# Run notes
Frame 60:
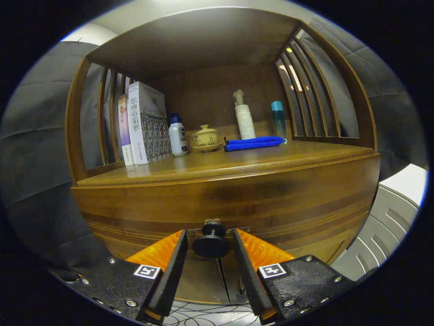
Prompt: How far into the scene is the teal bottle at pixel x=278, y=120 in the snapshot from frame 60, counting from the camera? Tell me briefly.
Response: About 38.9 centimetres.

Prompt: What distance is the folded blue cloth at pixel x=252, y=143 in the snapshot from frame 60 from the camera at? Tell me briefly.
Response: 33.3 centimetres or so.

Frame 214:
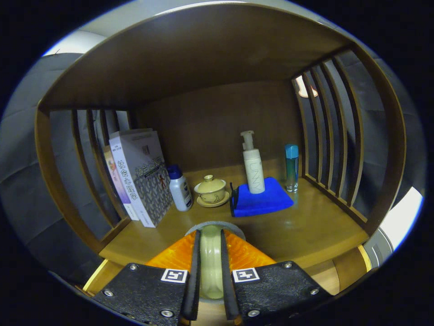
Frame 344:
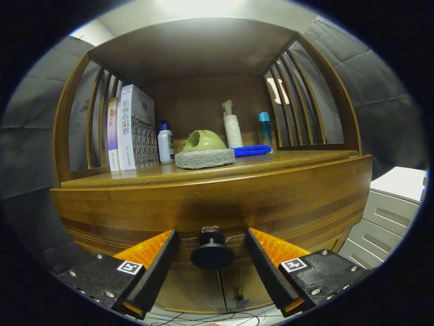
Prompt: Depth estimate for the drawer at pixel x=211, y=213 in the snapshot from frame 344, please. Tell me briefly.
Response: Maybe 14.6 centimetres.

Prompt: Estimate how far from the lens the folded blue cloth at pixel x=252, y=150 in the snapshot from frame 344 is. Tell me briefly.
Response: 35.2 centimetres.

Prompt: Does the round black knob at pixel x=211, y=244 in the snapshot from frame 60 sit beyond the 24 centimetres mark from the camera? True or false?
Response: False.

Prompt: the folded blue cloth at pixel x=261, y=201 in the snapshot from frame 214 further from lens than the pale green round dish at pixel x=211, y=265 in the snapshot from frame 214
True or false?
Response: True.

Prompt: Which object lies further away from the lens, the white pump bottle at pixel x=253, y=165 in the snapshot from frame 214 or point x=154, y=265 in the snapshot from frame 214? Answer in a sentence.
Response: The white pump bottle at pixel x=253, y=165 in the snapshot from frame 214 is the more distant one.

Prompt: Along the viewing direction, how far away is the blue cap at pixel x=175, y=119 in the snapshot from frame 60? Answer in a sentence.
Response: Its depth is about 38.0 centimetres.

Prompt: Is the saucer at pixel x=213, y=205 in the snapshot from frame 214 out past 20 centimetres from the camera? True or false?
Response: True.

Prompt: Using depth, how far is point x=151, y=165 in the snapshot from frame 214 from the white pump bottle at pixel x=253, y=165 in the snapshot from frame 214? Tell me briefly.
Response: Roughly 25.3 centimetres in a straight line.

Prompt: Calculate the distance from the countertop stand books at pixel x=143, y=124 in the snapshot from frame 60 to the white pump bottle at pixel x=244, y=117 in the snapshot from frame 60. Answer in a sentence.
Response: My estimate is 27.1 centimetres.

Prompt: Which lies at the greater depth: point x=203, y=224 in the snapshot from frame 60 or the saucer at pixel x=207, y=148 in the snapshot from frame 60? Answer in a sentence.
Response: The saucer at pixel x=207, y=148 in the snapshot from frame 60, it's more distant.

